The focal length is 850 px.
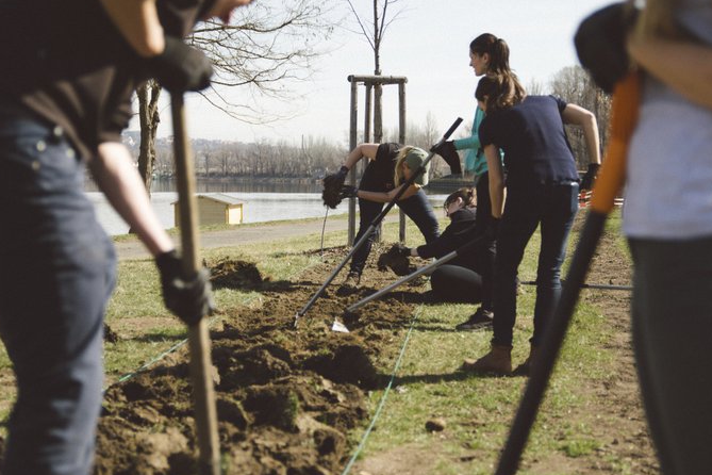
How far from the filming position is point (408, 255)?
32.6 ft

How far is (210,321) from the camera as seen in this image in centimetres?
696

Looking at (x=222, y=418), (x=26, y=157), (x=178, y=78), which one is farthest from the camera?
(x=222, y=418)

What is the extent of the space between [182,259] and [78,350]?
0.47m

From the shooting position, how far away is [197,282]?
6.94ft

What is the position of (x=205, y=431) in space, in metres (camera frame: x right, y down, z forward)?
(-0.40, 0.52, 2.25)

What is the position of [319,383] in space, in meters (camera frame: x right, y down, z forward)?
(-0.20, 0.79, 4.58)

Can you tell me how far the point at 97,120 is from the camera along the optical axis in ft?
5.92

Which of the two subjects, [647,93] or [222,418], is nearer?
[647,93]

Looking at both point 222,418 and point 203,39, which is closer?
point 222,418

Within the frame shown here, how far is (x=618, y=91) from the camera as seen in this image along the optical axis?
1.67m

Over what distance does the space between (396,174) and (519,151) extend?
366 cm

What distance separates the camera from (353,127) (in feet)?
42.9

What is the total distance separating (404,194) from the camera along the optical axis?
8558 mm

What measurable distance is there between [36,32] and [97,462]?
189cm

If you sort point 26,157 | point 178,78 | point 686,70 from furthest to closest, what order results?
point 178,78
point 26,157
point 686,70

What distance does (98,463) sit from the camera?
10.1 ft

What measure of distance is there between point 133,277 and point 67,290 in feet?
28.2

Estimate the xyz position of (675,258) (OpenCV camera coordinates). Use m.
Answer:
(0.53, 0.03, 1.40)

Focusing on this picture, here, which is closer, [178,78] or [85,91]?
[85,91]

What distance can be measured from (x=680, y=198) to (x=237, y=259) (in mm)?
9183

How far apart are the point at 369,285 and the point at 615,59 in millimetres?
7526

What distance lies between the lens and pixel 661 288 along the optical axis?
1.42m
